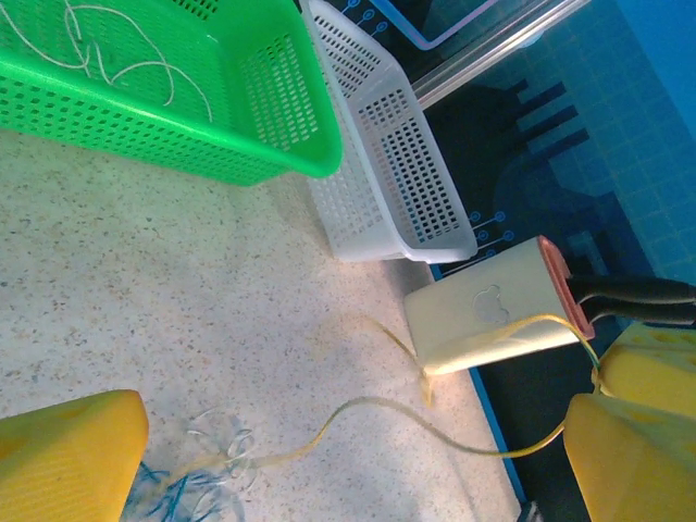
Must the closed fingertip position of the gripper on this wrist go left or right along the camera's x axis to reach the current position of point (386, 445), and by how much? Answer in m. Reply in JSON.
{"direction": "right", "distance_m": 0.040}

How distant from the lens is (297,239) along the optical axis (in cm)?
47.0

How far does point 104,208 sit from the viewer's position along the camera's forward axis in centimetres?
30.6

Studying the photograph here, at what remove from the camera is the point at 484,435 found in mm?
647

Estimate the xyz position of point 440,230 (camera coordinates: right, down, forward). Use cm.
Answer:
(14.2, -4.7, 64.8)

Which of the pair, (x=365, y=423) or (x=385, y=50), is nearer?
(x=365, y=423)

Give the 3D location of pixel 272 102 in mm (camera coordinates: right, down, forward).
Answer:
(-82, -172, 460)

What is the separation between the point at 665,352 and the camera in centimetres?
15.5

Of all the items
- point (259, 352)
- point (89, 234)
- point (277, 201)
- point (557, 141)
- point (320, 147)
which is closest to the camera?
point (89, 234)

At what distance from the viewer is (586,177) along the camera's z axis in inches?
25.76

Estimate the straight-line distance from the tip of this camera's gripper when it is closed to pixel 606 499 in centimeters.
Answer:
5.1

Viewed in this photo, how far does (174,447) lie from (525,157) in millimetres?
664

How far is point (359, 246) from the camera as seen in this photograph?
473mm

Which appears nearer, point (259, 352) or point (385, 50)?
point (259, 352)

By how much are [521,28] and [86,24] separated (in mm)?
624

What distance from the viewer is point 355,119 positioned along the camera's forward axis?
707 millimetres

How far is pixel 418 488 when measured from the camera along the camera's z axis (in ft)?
1.530

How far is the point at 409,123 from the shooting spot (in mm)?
676

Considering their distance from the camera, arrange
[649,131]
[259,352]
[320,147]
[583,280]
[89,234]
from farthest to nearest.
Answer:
1. [649,131]
2. [583,280]
3. [320,147]
4. [259,352]
5. [89,234]

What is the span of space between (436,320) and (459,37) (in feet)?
1.560

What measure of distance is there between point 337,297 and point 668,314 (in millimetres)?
377

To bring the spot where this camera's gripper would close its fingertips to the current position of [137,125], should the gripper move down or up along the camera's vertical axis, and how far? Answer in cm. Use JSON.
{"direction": "up", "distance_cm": 12.3}

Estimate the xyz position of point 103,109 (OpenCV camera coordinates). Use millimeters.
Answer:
(-147, -91, 253)

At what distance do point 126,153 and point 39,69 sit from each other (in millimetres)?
122

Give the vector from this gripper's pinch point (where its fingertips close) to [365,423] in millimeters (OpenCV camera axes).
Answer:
(18, 136, 347)

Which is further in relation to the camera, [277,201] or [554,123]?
[554,123]

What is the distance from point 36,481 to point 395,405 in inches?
18.17
